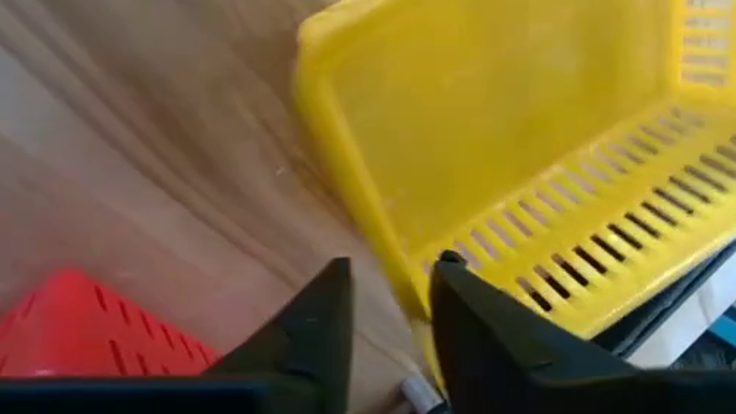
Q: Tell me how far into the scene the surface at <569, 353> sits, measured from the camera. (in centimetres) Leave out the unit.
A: 6.6
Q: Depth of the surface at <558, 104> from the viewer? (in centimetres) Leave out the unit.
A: 15.3
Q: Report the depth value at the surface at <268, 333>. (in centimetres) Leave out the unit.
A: 6.9
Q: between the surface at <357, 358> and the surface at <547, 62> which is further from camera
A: surface at <357, 358>
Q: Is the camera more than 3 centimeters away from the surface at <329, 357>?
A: Yep.
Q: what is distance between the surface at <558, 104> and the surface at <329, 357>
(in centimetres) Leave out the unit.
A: 12.2
